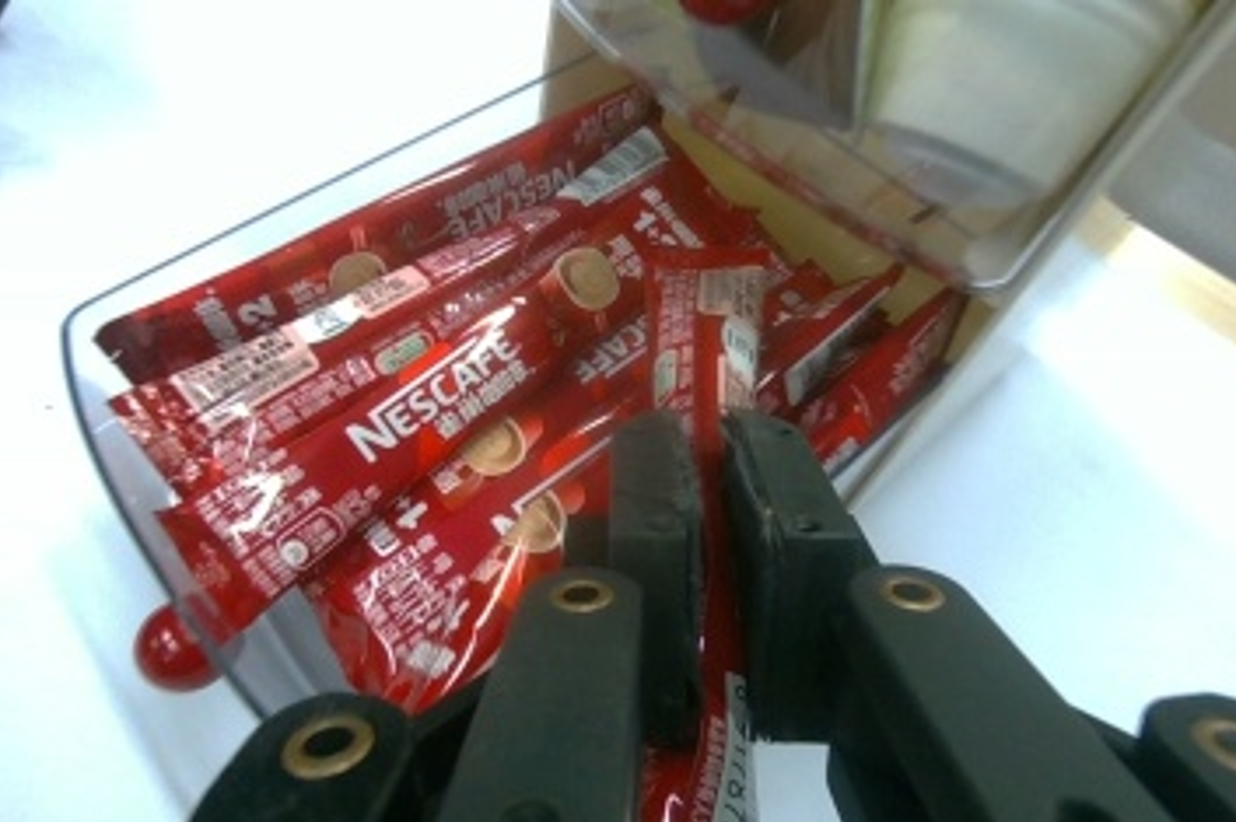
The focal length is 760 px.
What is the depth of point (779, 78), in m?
0.13
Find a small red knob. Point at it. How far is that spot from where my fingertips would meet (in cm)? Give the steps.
Where the fingertips would meet: at (689, 464), depth ≈ 11.2 cm
Small red knob: at (173, 648), depth ≈ 13.6 cm
Ahead = object depth − fingertip depth = 13.6 − 11.2 = 2.4 cm
Right of the fingertips ≈ -9.1 cm
Down from the fingertips ≈ 3.5 cm
Distance = √(ahead² + right² + down²) = √(2.4² + (-9.1)² + 3.5²) = 10.0 cm
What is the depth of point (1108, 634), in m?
0.22
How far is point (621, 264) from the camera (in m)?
0.18
